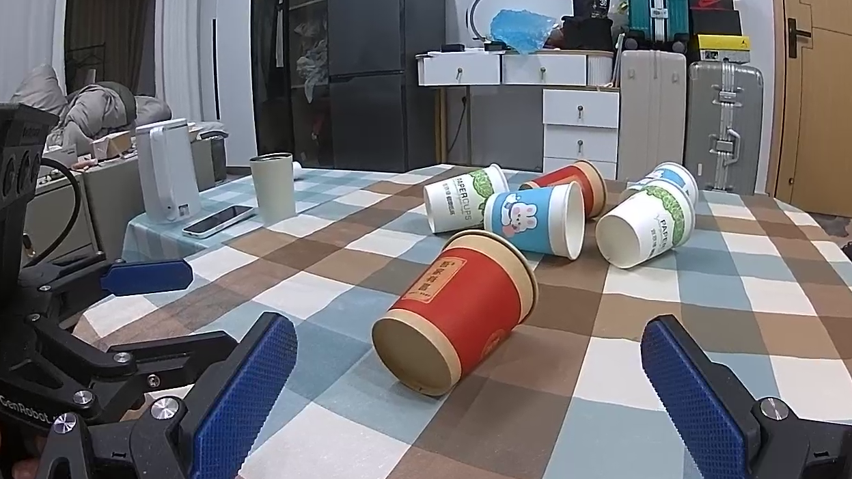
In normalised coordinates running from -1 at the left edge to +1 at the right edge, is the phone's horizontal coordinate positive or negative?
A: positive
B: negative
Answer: B
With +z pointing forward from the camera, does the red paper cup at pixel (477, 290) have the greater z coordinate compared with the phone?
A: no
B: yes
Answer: A
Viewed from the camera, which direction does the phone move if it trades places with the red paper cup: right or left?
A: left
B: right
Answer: B
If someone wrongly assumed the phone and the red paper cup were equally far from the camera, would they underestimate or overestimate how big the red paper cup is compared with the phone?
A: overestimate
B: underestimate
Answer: A
